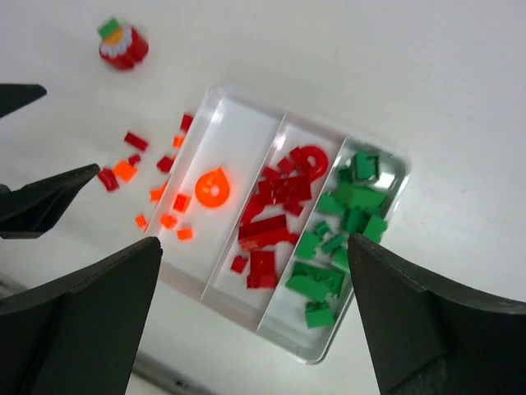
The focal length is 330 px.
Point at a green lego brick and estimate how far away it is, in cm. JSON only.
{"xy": [318, 314], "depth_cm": 38.4}
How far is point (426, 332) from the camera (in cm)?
7.7
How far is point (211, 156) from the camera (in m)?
0.447
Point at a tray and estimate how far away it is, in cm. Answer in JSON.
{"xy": [238, 133], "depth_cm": 44.3}
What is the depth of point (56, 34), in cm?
49.8
